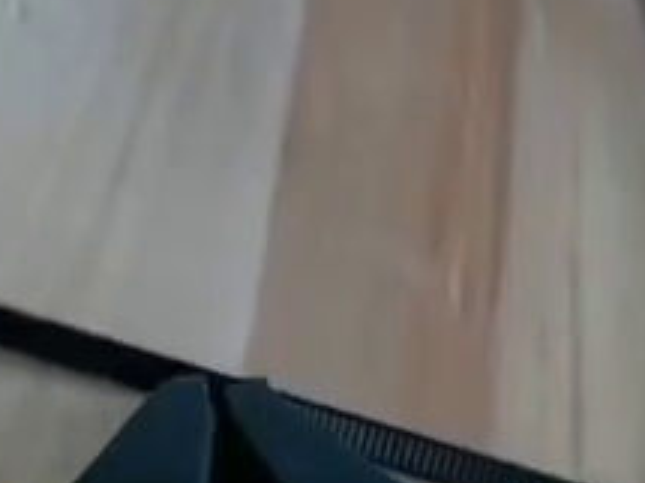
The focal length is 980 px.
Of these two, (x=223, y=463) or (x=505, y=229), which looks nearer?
(x=223, y=463)

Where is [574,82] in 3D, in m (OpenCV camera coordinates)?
(0.031, -0.020, 0.131)

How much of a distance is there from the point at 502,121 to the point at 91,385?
0.196 ft

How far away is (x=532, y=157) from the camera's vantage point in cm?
12.5

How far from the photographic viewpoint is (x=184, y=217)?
112 mm

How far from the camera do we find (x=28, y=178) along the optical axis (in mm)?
111

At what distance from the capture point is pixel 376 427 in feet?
0.355

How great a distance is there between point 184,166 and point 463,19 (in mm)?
43

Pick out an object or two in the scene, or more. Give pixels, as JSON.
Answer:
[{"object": "thin black zip tie", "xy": [367, 433]}]

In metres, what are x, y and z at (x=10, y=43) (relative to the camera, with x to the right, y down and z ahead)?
(-0.039, -0.025, 0.119)

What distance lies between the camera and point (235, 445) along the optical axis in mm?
88

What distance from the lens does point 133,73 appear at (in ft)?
0.390

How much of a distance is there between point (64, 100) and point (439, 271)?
0.049m

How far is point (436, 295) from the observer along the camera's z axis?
11.5 centimetres

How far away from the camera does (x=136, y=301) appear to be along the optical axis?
108mm

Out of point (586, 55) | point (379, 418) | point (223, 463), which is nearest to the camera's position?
point (223, 463)

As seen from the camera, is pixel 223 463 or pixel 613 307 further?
pixel 613 307

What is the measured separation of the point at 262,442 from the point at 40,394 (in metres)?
0.030
